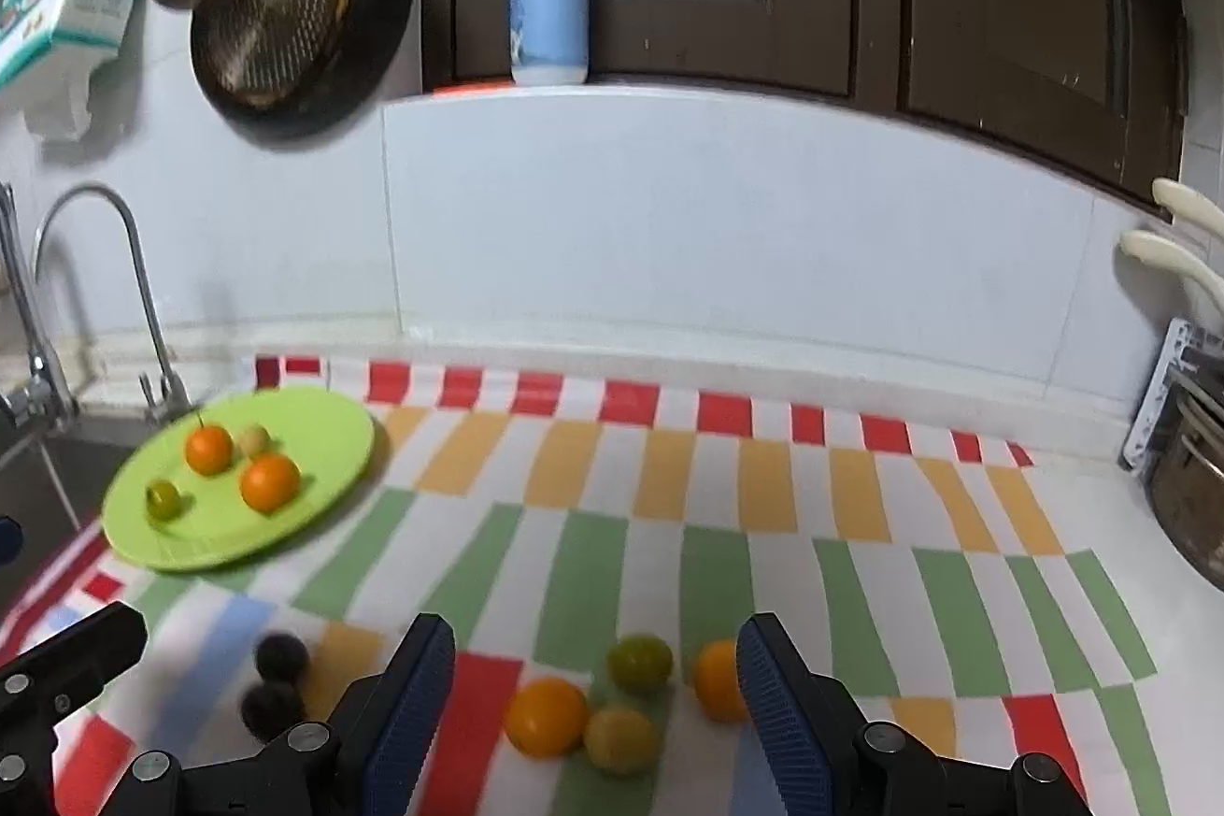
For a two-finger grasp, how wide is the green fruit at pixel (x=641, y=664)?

28mm

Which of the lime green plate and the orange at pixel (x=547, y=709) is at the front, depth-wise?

the orange

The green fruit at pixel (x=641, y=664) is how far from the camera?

232mm

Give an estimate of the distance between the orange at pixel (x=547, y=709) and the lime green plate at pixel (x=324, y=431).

294mm

